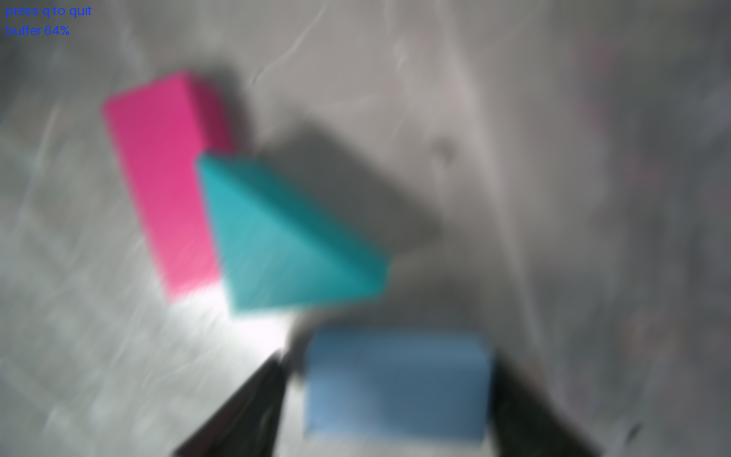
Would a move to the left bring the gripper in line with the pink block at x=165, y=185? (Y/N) Y
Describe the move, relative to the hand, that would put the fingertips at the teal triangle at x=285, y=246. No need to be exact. Left 1 in, up 2 in, back 0 in
